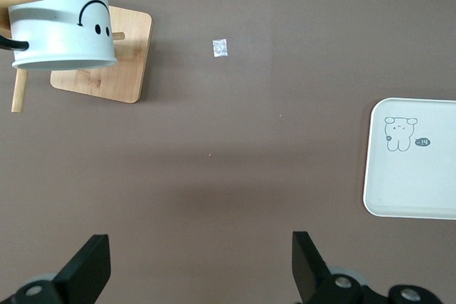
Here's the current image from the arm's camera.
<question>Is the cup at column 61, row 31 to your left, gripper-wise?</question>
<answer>yes</answer>
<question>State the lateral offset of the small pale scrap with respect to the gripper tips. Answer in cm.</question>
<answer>right by 0.7 cm</answer>
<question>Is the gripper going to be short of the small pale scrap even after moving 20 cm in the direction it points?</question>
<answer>yes</answer>
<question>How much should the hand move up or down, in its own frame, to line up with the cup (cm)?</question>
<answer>up by 13.3 cm</answer>
